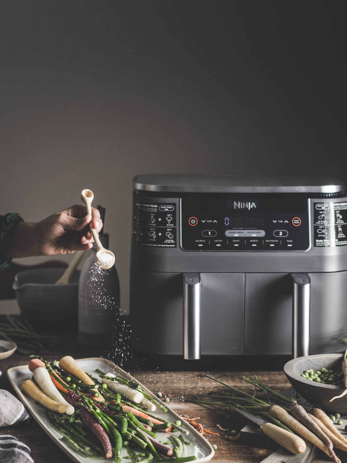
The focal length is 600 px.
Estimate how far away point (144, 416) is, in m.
1.172
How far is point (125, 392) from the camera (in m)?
1.264
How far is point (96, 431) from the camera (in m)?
1.072
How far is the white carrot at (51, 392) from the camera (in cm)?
127.6
